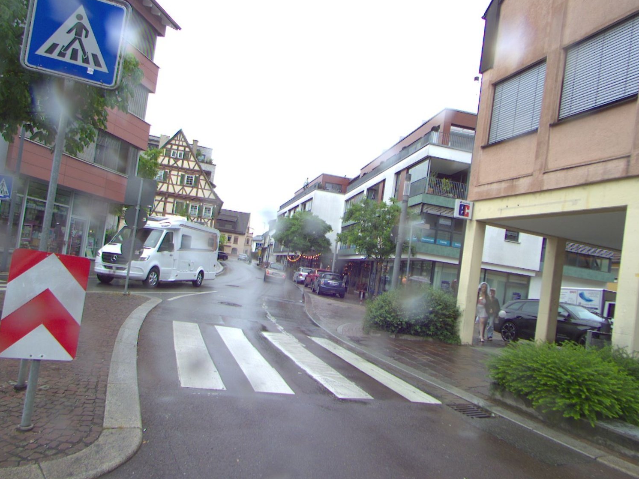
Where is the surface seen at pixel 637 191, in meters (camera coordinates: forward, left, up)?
(7.40, -5.28, 0.75)

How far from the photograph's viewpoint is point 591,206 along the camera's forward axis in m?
8.10

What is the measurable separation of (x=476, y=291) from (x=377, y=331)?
105 inches

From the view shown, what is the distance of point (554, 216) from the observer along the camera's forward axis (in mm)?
9235

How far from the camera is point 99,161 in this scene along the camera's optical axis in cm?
1911

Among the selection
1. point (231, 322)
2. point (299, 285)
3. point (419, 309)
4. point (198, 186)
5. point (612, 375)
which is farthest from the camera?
point (198, 186)

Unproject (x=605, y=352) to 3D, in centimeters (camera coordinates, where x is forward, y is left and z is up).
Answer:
(638, -417, -160)

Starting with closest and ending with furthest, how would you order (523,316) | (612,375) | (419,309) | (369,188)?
(612,375) < (419,309) < (523,316) < (369,188)

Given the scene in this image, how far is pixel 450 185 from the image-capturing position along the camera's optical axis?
31.1 metres

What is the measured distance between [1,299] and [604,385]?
9.89 m

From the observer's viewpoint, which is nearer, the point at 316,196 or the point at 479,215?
the point at 479,215

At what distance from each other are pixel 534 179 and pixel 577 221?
4.49ft

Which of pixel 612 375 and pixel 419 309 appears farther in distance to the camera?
pixel 419 309

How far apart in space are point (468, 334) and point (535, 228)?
313 centimetres

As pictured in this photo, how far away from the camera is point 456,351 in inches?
419

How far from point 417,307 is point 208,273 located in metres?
11.4

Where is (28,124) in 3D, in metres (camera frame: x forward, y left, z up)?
(6.80, 4.80, 1.83)

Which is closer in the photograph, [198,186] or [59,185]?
[59,185]

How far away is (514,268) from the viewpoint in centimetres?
2791

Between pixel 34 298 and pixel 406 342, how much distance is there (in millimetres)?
8457

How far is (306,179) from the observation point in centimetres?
5360

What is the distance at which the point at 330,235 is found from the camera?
46.5 meters

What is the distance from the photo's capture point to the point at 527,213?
31.0ft
